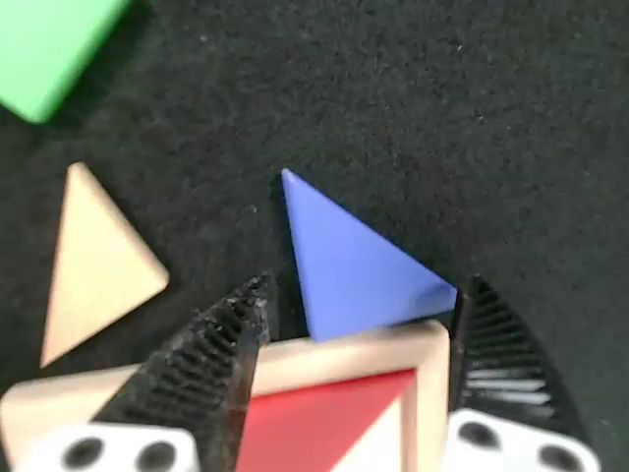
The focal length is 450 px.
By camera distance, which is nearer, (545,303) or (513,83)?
(513,83)

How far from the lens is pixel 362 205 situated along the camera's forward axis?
0.137 m

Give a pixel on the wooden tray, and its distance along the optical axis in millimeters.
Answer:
(324, 356), 135 millimeters

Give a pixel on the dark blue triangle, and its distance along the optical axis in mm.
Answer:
(354, 265), 134 mm

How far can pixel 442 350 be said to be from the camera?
14.5 centimetres

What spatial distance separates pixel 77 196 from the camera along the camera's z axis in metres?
0.114

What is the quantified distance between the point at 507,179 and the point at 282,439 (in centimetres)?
10.9

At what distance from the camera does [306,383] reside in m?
0.136

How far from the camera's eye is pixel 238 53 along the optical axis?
0.118 metres

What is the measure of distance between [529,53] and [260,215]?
0.098m

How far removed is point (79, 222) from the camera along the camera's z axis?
116 mm

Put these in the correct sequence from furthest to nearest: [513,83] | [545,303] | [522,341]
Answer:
[545,303]
[513,83]
[522,341]

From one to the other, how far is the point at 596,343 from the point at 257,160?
14.8 centimetres

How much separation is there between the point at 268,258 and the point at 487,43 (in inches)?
3.67

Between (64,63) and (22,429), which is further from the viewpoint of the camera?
(22,429)

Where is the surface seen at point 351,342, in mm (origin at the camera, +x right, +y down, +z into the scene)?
(13, 35, 139)

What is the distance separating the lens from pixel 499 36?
13.7cm

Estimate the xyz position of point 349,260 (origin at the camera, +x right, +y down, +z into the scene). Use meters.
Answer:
(0.012, 0.009, 0.133)

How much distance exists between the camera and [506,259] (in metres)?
0.154

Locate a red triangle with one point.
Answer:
(314, 423)
